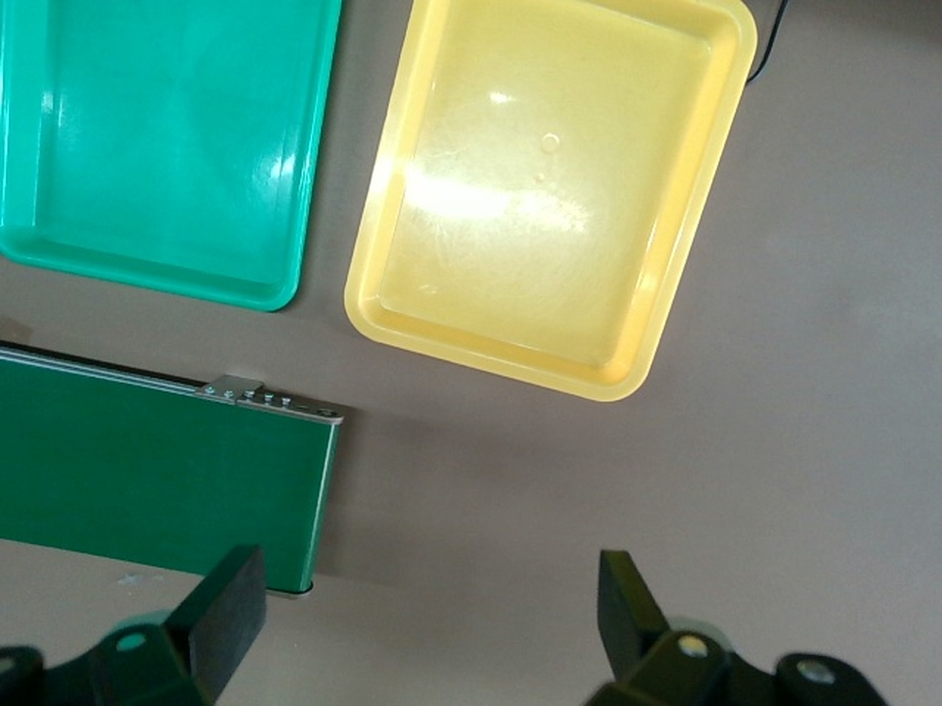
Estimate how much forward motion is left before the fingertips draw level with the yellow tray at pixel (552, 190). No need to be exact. ~0.34 meters.
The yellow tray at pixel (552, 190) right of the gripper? Yes.
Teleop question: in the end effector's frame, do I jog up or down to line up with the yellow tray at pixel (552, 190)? Up.
